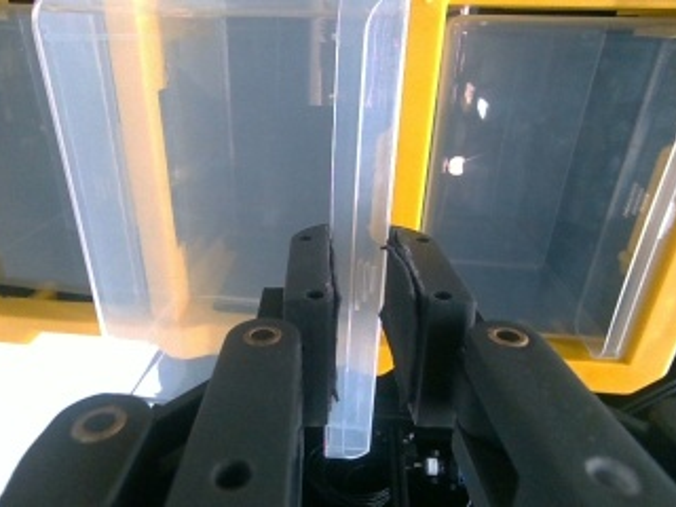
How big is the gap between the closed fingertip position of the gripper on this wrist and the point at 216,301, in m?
0.09

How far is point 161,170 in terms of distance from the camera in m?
0.16

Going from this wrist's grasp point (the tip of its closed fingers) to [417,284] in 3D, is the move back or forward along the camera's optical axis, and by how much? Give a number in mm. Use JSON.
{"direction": "back", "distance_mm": 31}

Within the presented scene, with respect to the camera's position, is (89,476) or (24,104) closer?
(89,476)

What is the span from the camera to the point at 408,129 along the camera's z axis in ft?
0.50

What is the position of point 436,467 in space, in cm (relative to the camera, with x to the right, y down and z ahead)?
(24.9, 54.5, 117.3)

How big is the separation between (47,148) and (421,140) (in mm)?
138

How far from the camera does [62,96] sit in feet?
0.42

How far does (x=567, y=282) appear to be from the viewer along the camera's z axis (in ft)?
0.67

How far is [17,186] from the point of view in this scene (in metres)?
0.18

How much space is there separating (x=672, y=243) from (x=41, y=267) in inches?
9.53

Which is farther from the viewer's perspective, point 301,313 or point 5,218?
point 5,218

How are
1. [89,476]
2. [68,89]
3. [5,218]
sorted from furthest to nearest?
[5,218] > [68,89] > [89,476]

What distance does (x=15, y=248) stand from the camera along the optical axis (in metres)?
0.19

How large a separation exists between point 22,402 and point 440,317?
28.2 centimetres

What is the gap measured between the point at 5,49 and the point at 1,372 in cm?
17.8

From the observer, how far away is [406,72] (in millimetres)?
145

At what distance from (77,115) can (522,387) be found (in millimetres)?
139

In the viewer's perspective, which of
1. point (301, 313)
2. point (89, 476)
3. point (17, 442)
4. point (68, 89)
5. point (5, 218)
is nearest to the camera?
point (89, 476)

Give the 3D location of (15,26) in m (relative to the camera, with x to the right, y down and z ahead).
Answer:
(-0.108, -0.076, 0.149)

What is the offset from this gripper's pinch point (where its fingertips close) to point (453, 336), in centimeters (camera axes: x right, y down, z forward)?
(1.4, 0.7, -3.5)

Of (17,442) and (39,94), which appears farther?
(17,442)

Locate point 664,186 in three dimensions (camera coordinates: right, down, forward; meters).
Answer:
(0.107, -0.022, 0.153)

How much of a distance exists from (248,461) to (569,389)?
0.139 feet

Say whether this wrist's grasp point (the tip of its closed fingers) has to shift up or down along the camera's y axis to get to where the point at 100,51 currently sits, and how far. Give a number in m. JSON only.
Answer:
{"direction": "up", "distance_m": 0.065}

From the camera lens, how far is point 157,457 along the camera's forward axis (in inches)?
2.34

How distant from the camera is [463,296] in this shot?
7.7 cm
